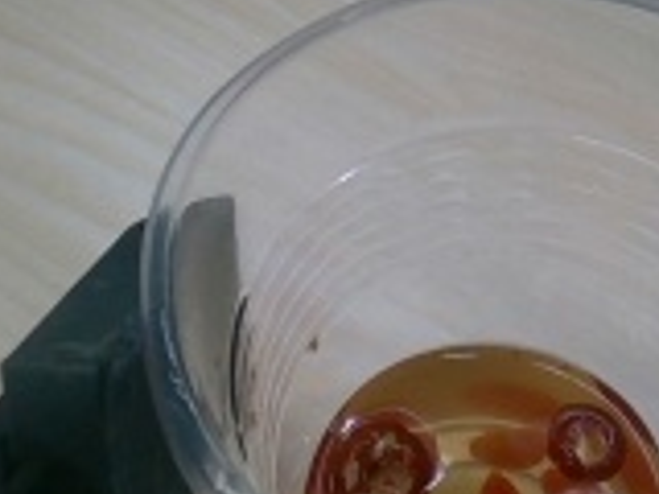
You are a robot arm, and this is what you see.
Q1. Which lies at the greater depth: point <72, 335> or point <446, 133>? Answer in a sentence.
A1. The farther one is point <446, 133>.

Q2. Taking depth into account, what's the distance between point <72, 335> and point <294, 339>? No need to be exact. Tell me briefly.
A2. Looks like 6 centimeters.

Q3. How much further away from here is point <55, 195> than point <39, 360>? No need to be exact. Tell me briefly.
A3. About 14 centimeters further away.

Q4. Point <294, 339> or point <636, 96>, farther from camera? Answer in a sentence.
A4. That's point <294, 339>.

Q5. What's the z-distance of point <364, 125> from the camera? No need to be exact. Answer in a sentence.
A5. The camera is 11 centimeters from point <364, 125>.

